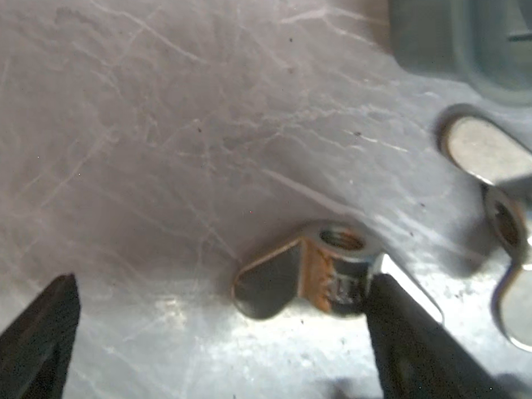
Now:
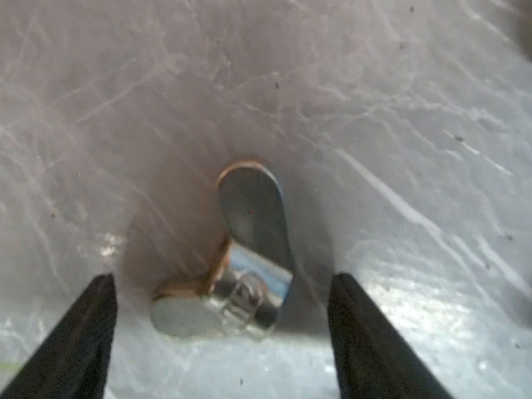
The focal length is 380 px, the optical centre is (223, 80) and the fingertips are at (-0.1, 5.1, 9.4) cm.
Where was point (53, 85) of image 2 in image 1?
[15, 180]
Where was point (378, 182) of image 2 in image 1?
[303, 188]
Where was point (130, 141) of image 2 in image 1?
[89, 209]
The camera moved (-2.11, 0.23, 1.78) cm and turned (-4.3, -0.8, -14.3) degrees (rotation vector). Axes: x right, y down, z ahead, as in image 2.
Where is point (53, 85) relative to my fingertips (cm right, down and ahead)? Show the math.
In image 1: (15, 180)
Lens distortion: small
With the camera's turn undone = (15, 180) rotated by (4.3, 0.8, 14.3) degrees = (10, 97)
Shift in x = 10 - 53 = -43 px
Pixels from centre = 10 - 223 = -213 px
Depth = (focal length * move right - pixels from centre * move ahead) / shift = (380 * (-2.11) - (-213) * 1.78) / (-43) = (-801.8 - (-379.14)) / (-43) = -422.66 / (-43) = 9.8 cm
Right of the camera = (x - centre x) * depth / focal length = (53 - 223) * 9.8 / 380 = -4.4 cm
Down from the camera = (y - centre y) * depth / focal length = (85 - 80) * 9.8 / 380 = 0.1 cm
Offset = (right, down, depth) - fingertips = (-4.4, 0.1, 9.8) - (-0.1, 5.1, 9.4) = (-4.3, -5.0, 0.4) cm
If I closed now, would that point be between the fingertips? no
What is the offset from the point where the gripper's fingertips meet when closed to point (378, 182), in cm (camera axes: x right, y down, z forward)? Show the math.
In image 1: (303, 188)
Lens distortion: small
With the camera's turn undone = (303, 188) rotated by (4.3, 0.8, 14.3) degrees = (282, 175)
Shift in x = 282 - 378 = -96 px
Pixels from centre = 282 - 223 = 59 px
Depth = (focal length * move right - pixels from centre * move ahead) / shift = (380 * (-2.11) - 59 * 1.78) / (-96) = (-801.8 - 105.02) / (-96) = -906.82 / (-96) = 9.4 cm
Right of the camera = (x - centre x) * depth / focal length = (378 - 223) * 9.4 / 380 = 3.8 cm
Down from the camera = (y - centre y) * depth / focal length = (182 - 80) * 9.4 / 380 = 2.5 cm
Offset = (right, down, depth) - fingertips = (3.8, 2.5, 9.4) - (-0.1, 5.1, 9.4) = (3.9, -2.6, 0.0) cm
If I closed now, would that point be between the fingertips? no
